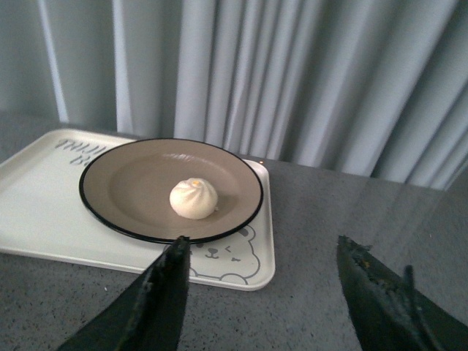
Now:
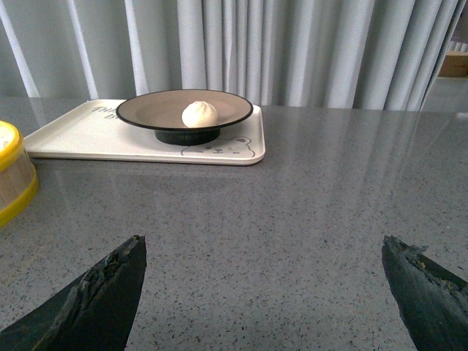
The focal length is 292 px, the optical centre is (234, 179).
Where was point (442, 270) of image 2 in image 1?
on the gripper
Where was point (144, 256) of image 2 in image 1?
on the gripper
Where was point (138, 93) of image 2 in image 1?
[119, 127]
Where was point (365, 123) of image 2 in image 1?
[387, 208]
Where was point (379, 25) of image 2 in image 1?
[420, 92]
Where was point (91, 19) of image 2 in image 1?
[68, 28]
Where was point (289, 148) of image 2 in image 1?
[303, 254]
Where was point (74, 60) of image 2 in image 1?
[42, 70]
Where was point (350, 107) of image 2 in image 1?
[368, 175]
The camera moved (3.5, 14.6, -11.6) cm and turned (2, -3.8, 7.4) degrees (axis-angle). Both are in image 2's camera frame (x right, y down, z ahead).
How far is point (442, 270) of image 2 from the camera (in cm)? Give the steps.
Same point in image 1: it moves with the camera, so can't triangulate
Estimated depth ≈ 8.0 cm
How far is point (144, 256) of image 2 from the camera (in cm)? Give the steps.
Same point in image 1: it moves with the camera, so can't triangulate
Estimated depth ≈ 10.2 cm
